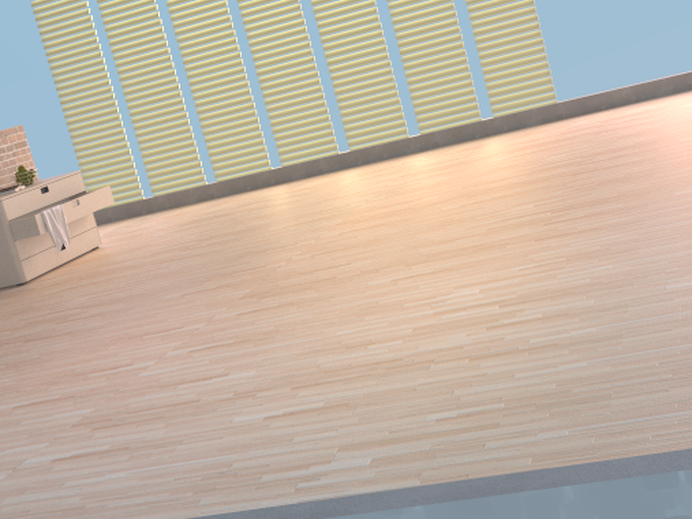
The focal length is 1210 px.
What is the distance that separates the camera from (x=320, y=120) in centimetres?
1040

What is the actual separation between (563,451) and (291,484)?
0.70 m

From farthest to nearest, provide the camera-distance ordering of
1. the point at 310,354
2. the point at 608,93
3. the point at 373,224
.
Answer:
the point at 608,93, the point at 373,224, the point at 310,354

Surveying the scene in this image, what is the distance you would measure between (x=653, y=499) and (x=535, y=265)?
2.61 m

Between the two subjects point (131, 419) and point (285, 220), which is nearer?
point (131, 419)

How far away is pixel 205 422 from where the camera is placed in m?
3.83

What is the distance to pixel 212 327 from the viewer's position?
17.3 ft

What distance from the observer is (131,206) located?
36.3 feet

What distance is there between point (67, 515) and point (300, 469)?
0.66 m

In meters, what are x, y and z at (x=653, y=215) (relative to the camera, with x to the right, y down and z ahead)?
(1.31, -0.19, 5.16)

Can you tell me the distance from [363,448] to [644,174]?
3.51 metres

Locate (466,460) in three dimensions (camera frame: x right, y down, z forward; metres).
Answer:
(0.29, 0.48, 2.91)

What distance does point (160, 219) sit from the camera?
1029 centimetres

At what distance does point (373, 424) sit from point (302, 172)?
726 cm

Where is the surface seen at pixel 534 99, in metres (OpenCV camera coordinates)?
(1.54, -1.31, 9.86)

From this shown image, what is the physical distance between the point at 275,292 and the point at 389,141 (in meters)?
4.81

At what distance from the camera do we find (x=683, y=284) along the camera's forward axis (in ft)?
13.0

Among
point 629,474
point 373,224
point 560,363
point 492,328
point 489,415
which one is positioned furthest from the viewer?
point 373,224

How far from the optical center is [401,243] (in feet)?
19.9

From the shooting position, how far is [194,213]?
10.0 metres

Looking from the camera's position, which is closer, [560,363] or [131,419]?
[560,363]

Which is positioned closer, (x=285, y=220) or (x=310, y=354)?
(x=310, y=354)

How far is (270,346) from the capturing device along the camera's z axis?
4.62 meters
